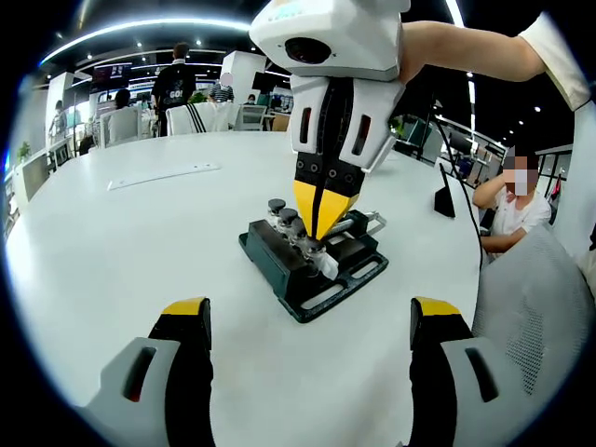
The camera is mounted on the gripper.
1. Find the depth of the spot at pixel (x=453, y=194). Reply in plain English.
The range from the camera to the spot at pixel (x=453, y=194) is 761 mm.
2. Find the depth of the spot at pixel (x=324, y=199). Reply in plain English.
The range from the camera to the spot at pixel (x=324, y=199) is 141 mm.
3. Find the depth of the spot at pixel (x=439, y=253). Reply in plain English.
The range from the camera to the spot at pixel (x=439, y=253) is 292 mm.
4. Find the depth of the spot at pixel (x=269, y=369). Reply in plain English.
The range from the camera to the spot at pixel (x=269, y=369) is 114 mm.
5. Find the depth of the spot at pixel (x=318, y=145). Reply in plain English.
The range from the camera to the spot at pixel (x=318, y=145) is 139 mm.
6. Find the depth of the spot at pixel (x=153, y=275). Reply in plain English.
The range from the camera to the spot at pixel (x=153, y=275) is 157 mm.
